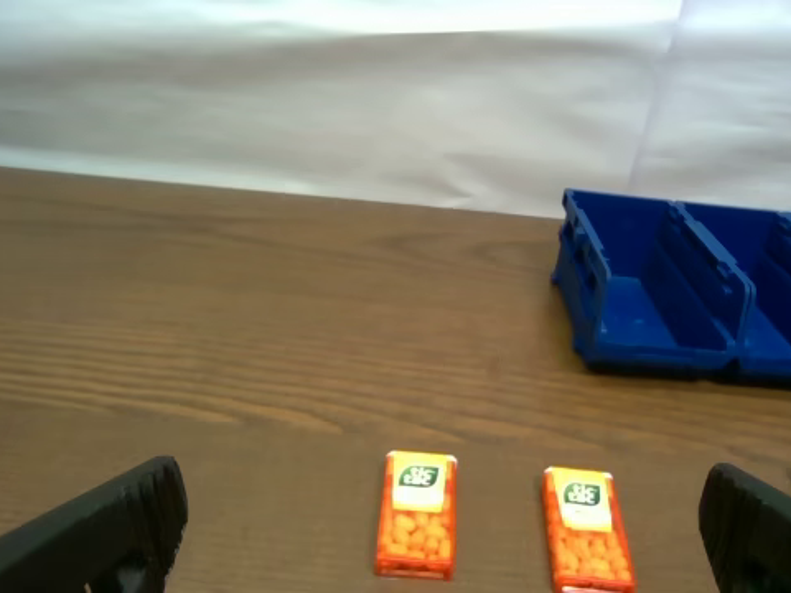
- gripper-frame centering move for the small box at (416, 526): 1.5 centimeters left, 13.9 centimeters down
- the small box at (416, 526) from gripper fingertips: 17.7 centimeters
